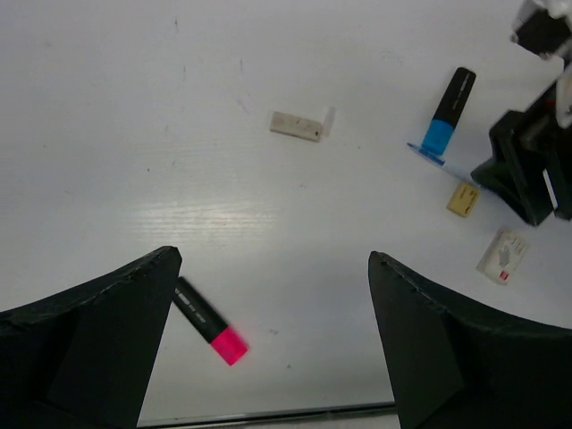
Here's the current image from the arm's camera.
Q1. Tell me the sideways distance I'd have to cover to line up with the whitish eraser located at x=298, y=125. Measure in cm. A rough figure will do.
A1. Right: 2 cm

Q2. Tool tip moves 10 cm along its heading. Still short of the whitish eraser located at x=298, y=125 afterwards?
[a] No
[b] Yes
A2. [b] Yes

Q3. How much further along its pointing direction must the tool tip go to reach the level of the pink-ended highlighter located at x=207, y=320?
[a] 2 cm
[b] 6 cm
[c] 4 cm
A3. [b] 6 cm

